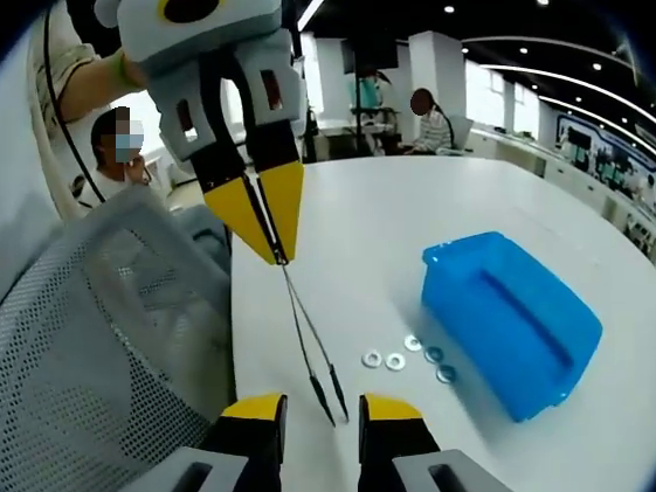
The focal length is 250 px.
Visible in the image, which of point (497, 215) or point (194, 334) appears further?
point (497, 215)

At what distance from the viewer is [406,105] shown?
3.878 meters

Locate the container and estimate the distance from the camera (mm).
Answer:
(510, 320), 185 mm

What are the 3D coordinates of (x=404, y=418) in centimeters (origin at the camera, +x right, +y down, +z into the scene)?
(2.8, 5.9, 6.7)

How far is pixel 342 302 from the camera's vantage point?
0.757 feet

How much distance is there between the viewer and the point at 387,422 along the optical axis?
2.62 inches

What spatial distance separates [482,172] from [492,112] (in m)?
5.482

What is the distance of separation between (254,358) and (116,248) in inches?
6.16

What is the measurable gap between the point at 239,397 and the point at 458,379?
0.169 metres

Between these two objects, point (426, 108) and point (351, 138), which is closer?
point (426, 108)

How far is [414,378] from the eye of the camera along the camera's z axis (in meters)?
0.156

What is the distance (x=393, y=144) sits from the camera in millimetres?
2435

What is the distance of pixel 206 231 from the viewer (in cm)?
79.9

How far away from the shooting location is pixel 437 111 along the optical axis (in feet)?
5.813

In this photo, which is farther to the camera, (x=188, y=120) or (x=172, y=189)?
(x=172, y=189)

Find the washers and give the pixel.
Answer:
[412, 342]

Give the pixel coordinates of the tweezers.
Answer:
(318, 389)

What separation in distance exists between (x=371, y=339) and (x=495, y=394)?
11.6 centimetres

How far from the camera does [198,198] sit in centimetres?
305.4

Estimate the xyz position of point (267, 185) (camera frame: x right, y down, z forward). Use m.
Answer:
(-0.027, -0.028, 0.106)
